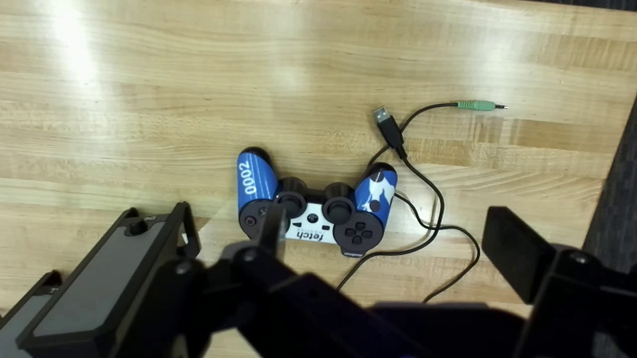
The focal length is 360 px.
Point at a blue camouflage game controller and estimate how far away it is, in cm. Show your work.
Pixel: (337, 214)
Opposite edges: (237, 194), (389, 212)
Apparent span = √((389 - 237)² + (212 - 194)²) = 153 px
True span ≈ 14.0 cm
Depth = focal length × true span / apparent span = 360 × 14.0 / 153 = 32.9 cm
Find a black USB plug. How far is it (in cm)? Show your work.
Pixel: (388, 126)
Opposite edges: (378, 108), (404, 158)
Apparent span = √((404 - 378)² + (158 - 108)²) = 56 px
True span ≈ 5.6 cm
Depth = focal length × true span / apparent span = 360 × 5.6 / 56 = 36.0 cm
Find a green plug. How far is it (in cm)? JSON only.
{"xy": [472, 105], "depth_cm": 34.7}
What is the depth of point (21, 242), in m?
0.389
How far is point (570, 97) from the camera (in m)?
0.355
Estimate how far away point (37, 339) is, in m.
0.226
